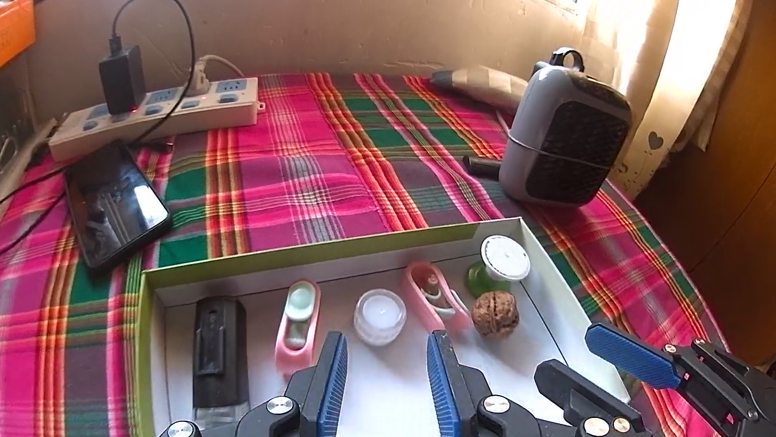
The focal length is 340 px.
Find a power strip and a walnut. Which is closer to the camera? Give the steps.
Power strip: pixel (214, 116), depth ≈ 27.7 cm
Walnut: pixel (495, 313), depth ≈ 18.0 cm
Compare the depths: 18.0 < 27.7
Answer: walnut
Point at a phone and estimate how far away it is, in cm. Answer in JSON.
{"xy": [115, 205], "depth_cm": 19.3}
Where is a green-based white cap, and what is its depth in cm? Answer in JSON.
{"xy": [500, 263], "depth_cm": 19.4}
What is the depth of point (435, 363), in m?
0.101
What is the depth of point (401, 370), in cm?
17.5
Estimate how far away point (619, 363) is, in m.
0.135
